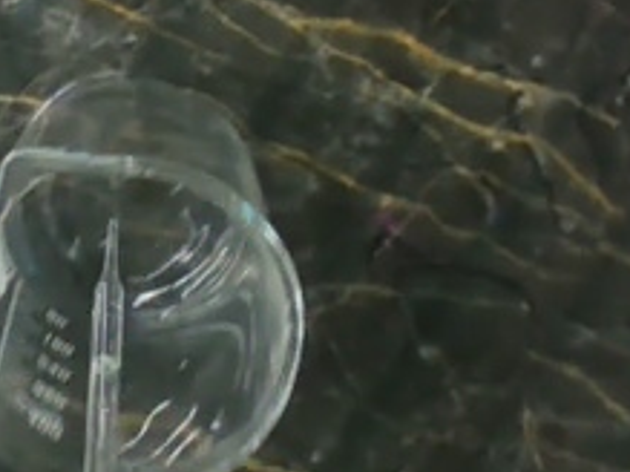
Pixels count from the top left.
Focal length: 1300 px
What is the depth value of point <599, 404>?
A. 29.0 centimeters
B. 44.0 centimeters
B.

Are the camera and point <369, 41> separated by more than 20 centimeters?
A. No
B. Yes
B.

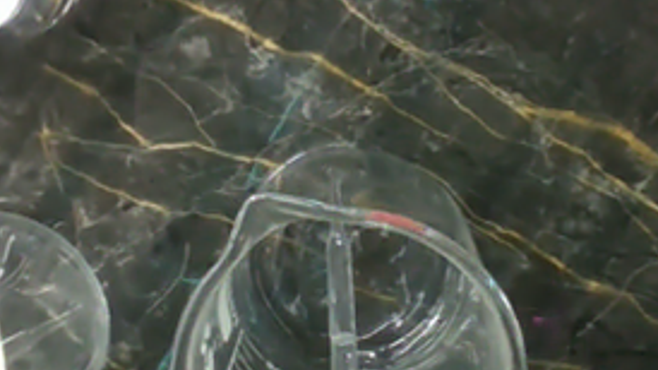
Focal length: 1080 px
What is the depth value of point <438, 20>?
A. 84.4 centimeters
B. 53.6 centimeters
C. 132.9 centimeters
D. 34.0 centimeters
D.

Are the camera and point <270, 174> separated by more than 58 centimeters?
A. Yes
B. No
B.

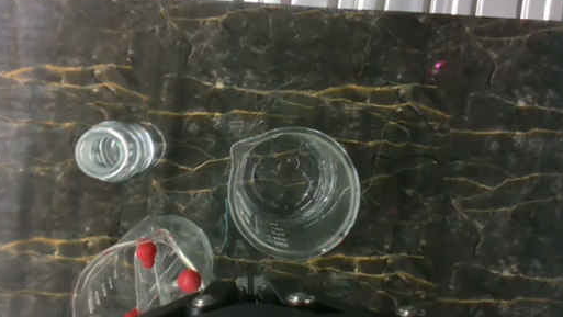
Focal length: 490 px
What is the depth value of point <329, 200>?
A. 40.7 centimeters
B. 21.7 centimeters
A.

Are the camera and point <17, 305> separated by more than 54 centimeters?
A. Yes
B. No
B.

